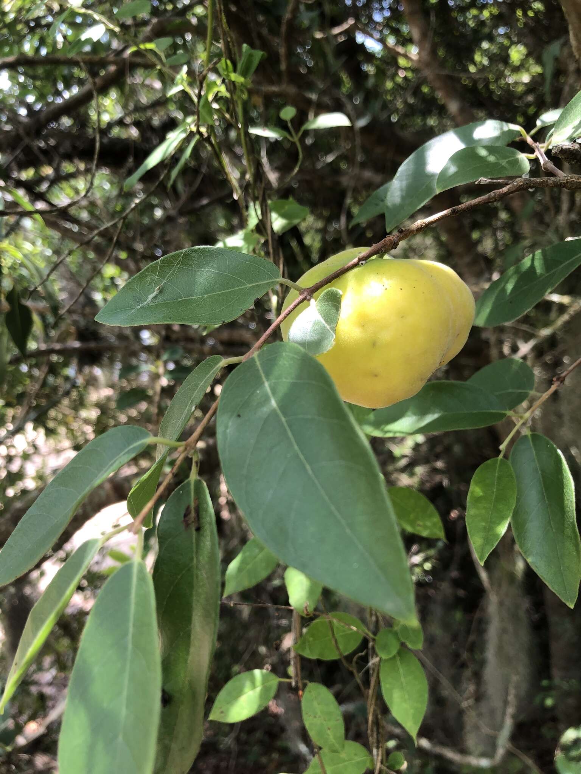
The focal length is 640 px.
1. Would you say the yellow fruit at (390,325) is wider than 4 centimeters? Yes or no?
yes
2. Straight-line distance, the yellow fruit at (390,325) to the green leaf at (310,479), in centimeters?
9.1 centimeters
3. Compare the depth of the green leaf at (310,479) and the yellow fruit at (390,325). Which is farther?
the yellow fruit
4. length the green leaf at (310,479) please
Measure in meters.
0.074 meters
